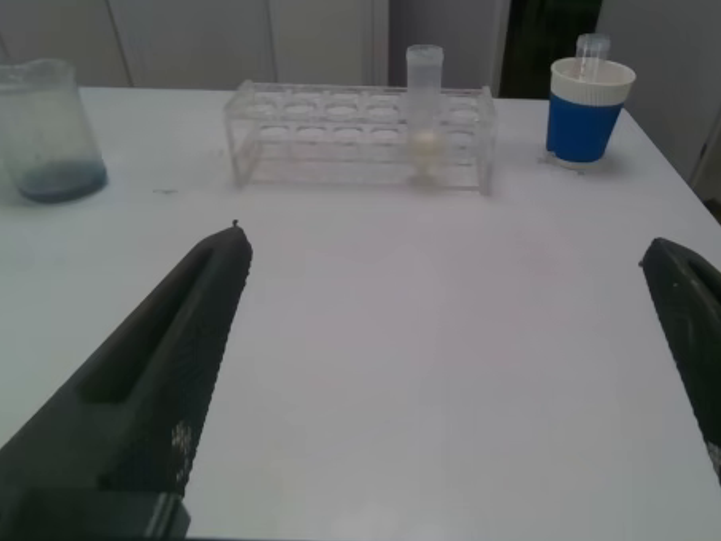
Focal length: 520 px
The depth of the point at (x=678, y=43) is 1.339 m.
How much farther the point at (x=616, y=503) is than the point at (x=187, y=369) from the camera: 0.154 m.
The photo places the point at (x=128, y=432) at a depth of 0.076 m.
Seen from the camera, the point at (x=315, y=495) lies further off than the point at (x=42, y=484) by about 0.194 m.
From where the picture was taken, the point at (x=586, y=460) is about 0.267 m away.
